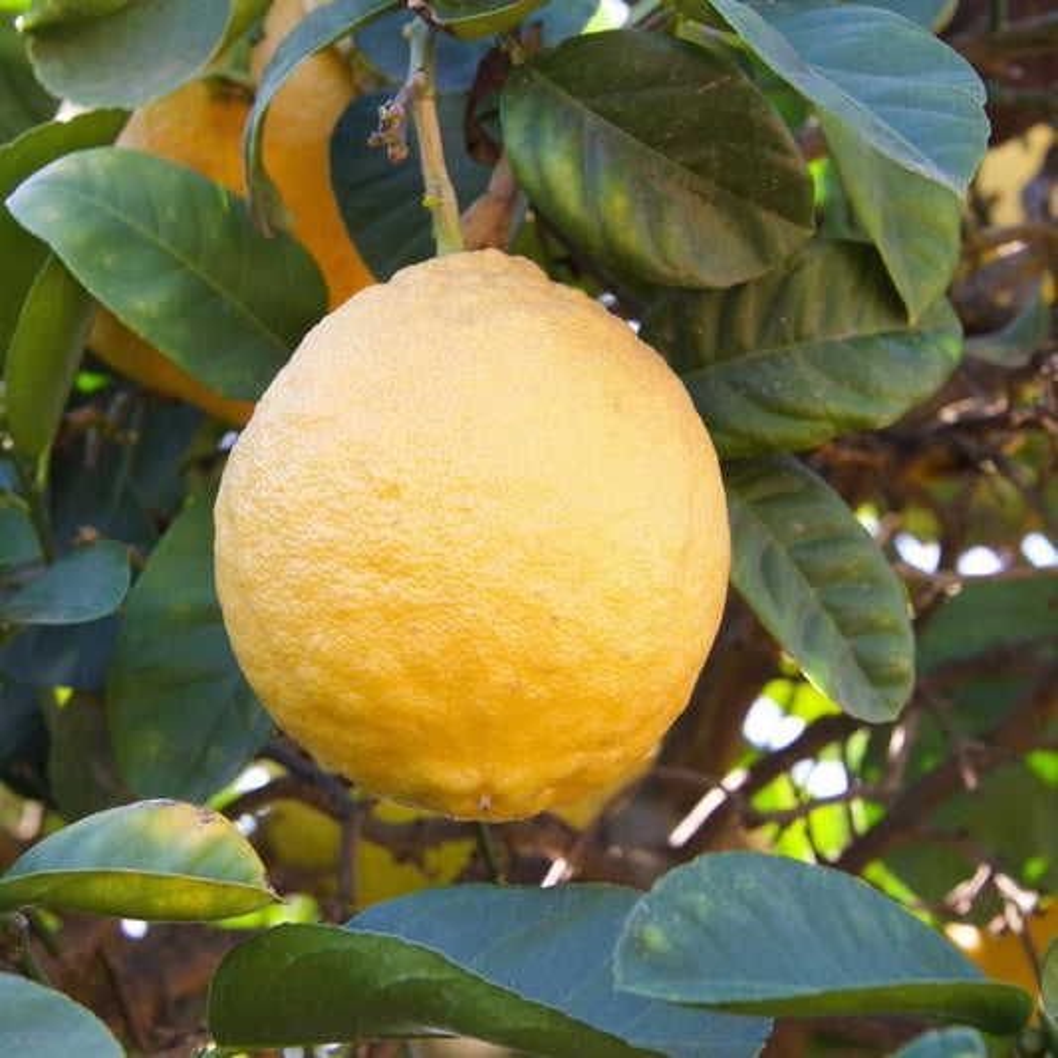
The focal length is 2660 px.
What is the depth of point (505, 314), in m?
0.444
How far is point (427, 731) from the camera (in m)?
0.428
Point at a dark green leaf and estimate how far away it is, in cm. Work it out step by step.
Position in the image: (465, 981)
Edge pixels: (219, 973), (767, 1025)
Size in pixels = sqrt((767 - 219)^2 + (1025 - 973)^2) = 550 px
Physical size ≈ 8.8 cm
Depth = focal length * physical size / size in pixels = 2660 * 8.8 / 550 = 42.6 cm
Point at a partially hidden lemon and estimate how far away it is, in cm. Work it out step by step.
Position in the image: (475, 540)
Edge pixels: (463, 255), (487, 818)
Size in pixels = sqrt((487 - 463)^2 + (818 - 255)^2) = 564 px
Physical size ≈ 9.1 cm
Depth = focal length * physical size / size in pixels = 2660 * 9.1 / 564 = 42.9 cm
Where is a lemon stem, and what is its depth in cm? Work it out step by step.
Position in the image: (431, 141)
Edge pixels: (415, 22), (447, 253)
Size in pixels = sqrt((447 - 415)^2 + (253 - 22)^2) = 233 px
Physical size ≈ 4.1 cm
Depth = focal length * physical size / size in pixels = 2660 * 4.1 / 233 = 46.8 cm
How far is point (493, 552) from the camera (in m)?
0.419
